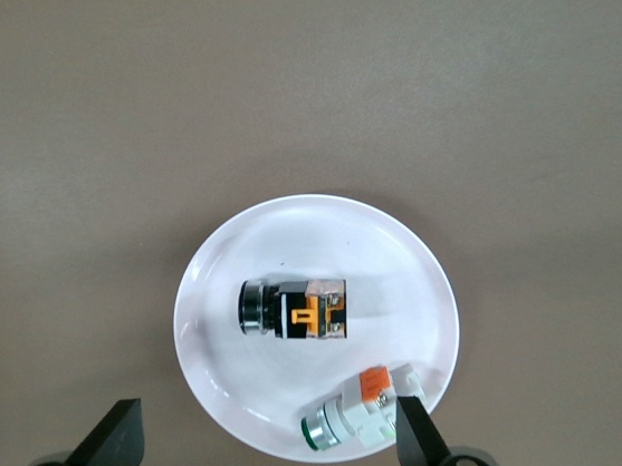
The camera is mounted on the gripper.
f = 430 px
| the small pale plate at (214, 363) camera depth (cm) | 29.7 |
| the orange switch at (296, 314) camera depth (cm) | 25.6 |
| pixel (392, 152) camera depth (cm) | 27.4 |
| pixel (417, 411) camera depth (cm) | 13.3 |
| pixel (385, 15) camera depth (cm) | 26.0 |
